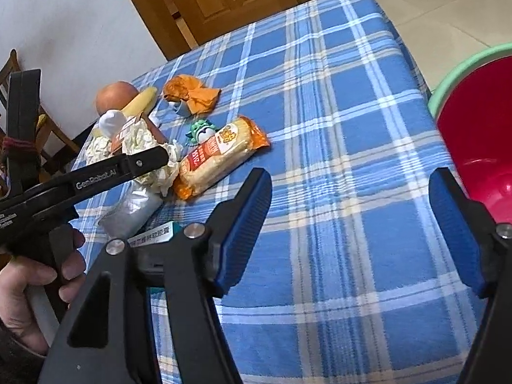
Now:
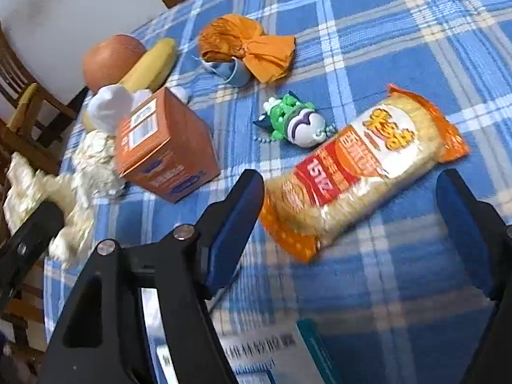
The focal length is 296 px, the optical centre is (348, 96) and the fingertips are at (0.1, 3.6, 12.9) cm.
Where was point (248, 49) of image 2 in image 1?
[190, 95]
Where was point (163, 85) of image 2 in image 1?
[147, 116]
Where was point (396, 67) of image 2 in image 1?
[262, 106]
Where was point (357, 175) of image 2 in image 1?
[209, 154]
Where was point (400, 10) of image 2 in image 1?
[279, 71]
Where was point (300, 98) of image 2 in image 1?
[210, 122]
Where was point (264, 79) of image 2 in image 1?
[195, 112]
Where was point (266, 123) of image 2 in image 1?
[190, 134]
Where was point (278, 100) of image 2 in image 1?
[197, 123]
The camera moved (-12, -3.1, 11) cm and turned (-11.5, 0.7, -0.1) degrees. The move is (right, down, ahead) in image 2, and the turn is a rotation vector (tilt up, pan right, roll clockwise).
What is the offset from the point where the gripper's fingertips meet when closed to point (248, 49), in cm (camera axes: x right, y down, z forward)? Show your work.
Same point in image 1: (190, 95)
Lens distortion: too large to triangulate
Depth by eye ~ 18.9 cm
Right of the camera ~ -6.7 cm
Down from the camera ~ -3.2 cm
Offset = (right, down, depth) - fingertips = (-6.7, -3.2, 18.9) - (0.1, 3.6, 12.9) = (-6.8, -6.8, 6.0) cm
Between the fingers? no
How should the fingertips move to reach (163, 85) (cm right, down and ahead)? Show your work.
Same point in image 1: (147, 116)
Lens distortion: too large to triangulate
Depth by eye ~ 23.5 cm
Right of the camera ~ -17.2 cm
Down from the camera ~ -1.1 cm
Offset = (right, down, depth) - fingertips = (-17.2, -1.1, 23.5) - (0.1, 3.6, 12.9) = (-17.3, -4.7, 10.6) cm
Between the fingers? no
